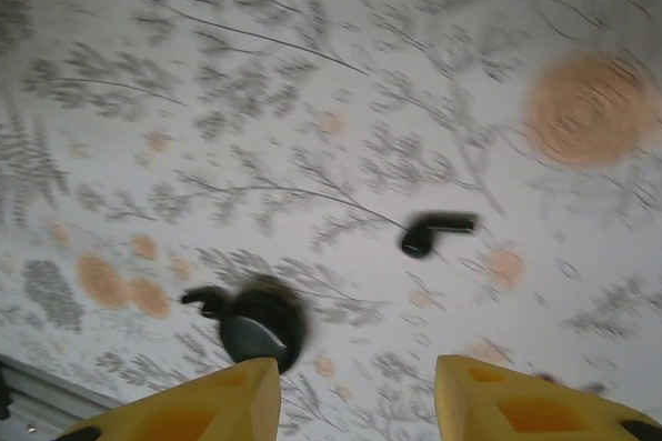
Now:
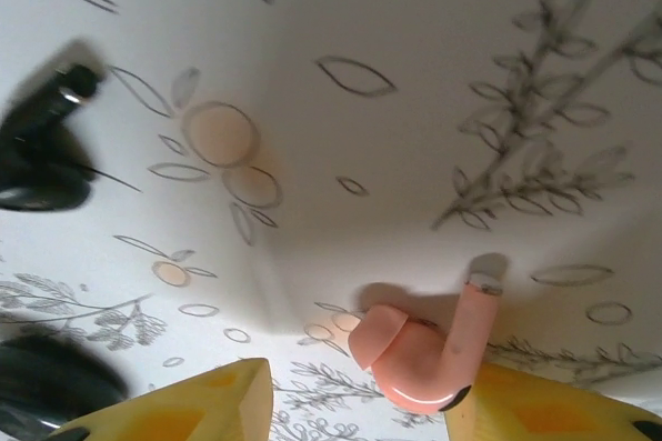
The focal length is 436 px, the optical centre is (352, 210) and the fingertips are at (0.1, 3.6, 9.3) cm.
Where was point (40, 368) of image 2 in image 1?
[276, 308]
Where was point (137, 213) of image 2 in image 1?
[434, 269]
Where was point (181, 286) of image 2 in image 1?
[418, 306]
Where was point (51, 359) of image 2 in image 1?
[279, 305]
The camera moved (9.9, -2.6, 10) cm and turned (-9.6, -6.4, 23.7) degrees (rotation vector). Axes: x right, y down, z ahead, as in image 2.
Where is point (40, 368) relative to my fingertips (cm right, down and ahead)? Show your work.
Match in image 1: (276, 308)
Lens distortion: small
Without the rotation = (276, 308) rotated by (9.6, 6.4, -23.7) degrees = (355, 246)
Parallax in x = 355 − 40 = 315 px
Pixels from centre = 355 − 352 = 3 px
Depth = (focal length × move right − pixels from centre × move ahead) ÷ parallax = (436 × 9.9 − 3 × 10) ÷ 315 = (4316.4 − 30) ÷ 315 = 4286.4 ÷ 315 = 13.6 cm
Right of the camera ≈ -9.9 cm
Down from the camera ≈ 5.0 cm
From the fingertips = (right, down, depth) − fingertips = (-9.9, 5.0, 13.6) − (0.1, 3.6, 9.3) = (-10.0, 1.4, 4.3) cm
Would closing now pinch that exact spot? no
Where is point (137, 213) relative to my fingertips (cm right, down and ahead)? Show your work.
Match in image 1: (434, 269)
Lens distortion: small
Without the rotation = (434, 269) rotated by (9.6, 6.4, -23.7) degrees = (487, 149)
Parallax in x = 487 − 137 = 350 px
Pixels from centre = 487 − 352 = 135 px
Depth = (focal length × move right − pixels from centre × move ahead) ÷ parallax = (436 × 9.9 − 135 × 10) ÷ 350 = (4316.4 − 1350) ÷ 350 = 2966.4 ÷ 350 = 8.5 cm
Right of the camera = (x − centre x) × depth ÷ focal length = (137 − 352) × 8.5 ÷ 436 = -4.2 cm
Down from the camera = (y − centre y) × depth ÷ focal length = (213 − 210) × 8.5 ÷ 436 = 0.1 cm
From the fingertips = (right, down, depth) − fingertips = (-4.2, 0.1, 8.5) − (0.1, 3.6, 9.3) = (-4.3, -3.5, -0.8) cm
Would closing now pinch that exact spot? no
